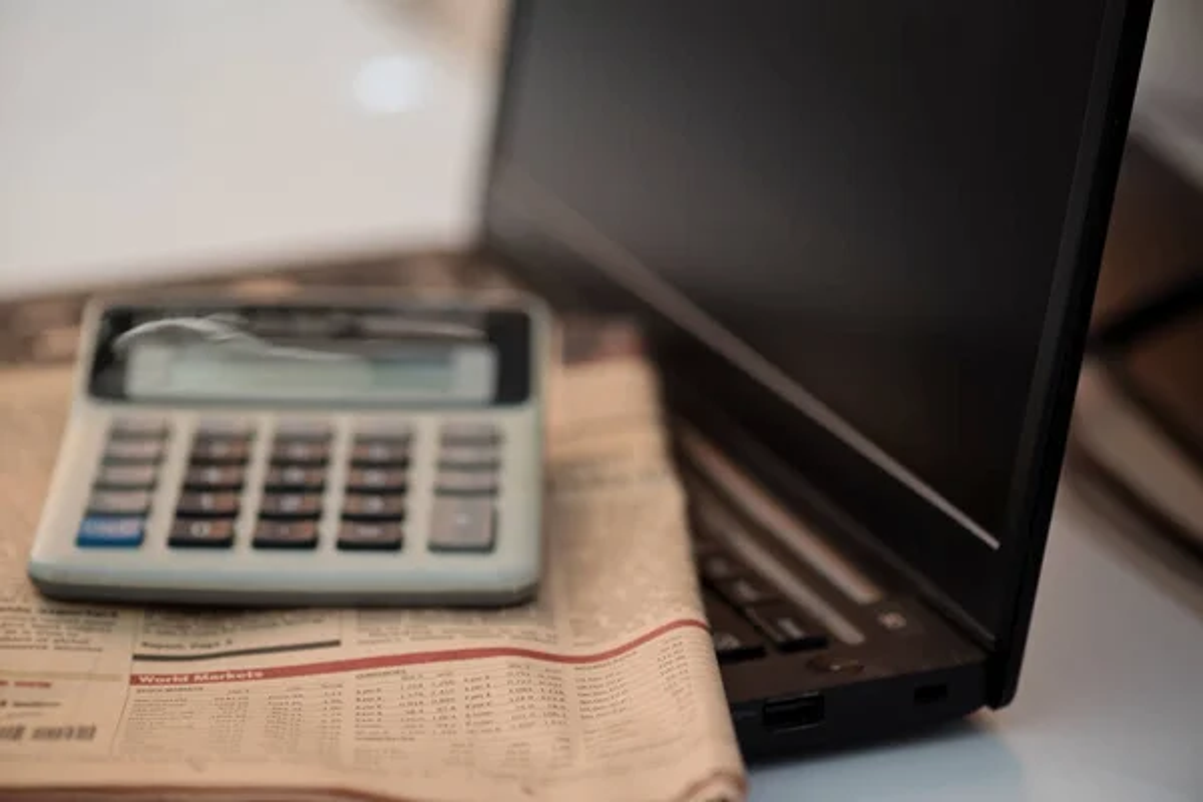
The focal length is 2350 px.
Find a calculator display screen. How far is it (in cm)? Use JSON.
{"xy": [313, 353], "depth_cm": 52.2}
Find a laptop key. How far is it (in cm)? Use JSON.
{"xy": [786, 628], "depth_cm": 48.5}
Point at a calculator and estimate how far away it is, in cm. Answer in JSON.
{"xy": [301, 452], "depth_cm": 50.0}
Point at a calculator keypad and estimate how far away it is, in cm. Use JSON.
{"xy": [297, 486], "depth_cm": 49.3}
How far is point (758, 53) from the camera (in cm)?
51.9
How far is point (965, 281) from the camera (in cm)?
46.8
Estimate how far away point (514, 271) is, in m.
0.65
